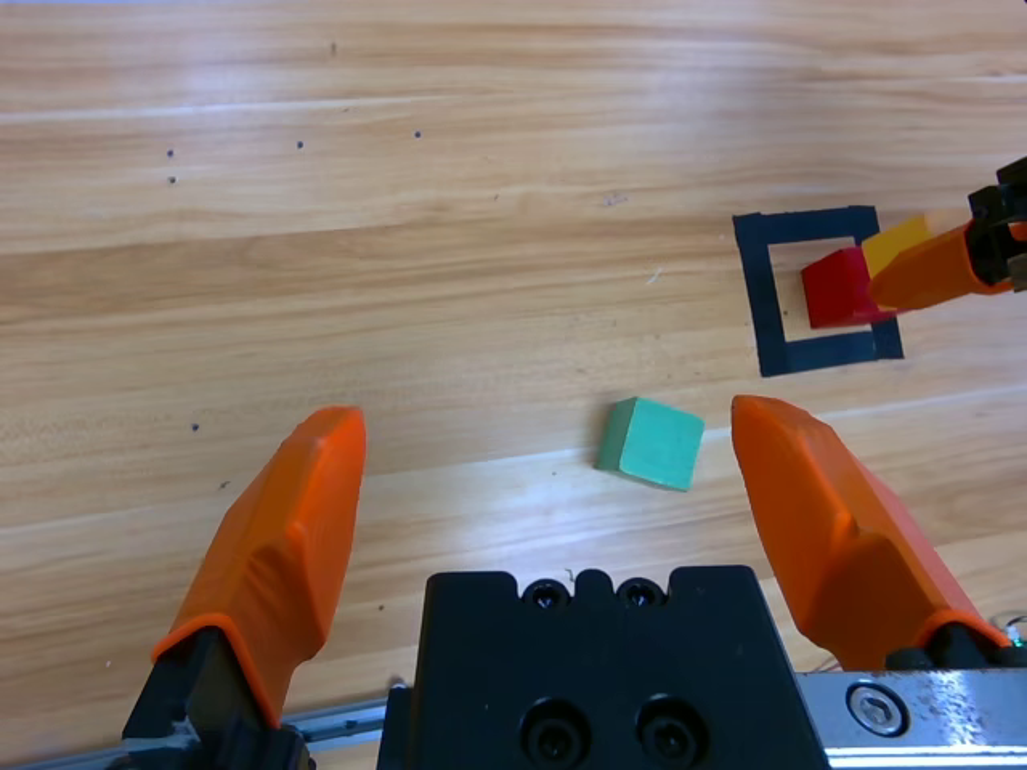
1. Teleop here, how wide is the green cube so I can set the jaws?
Probably around 5.5 cm.
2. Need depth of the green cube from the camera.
I'd say 32.6 cm.
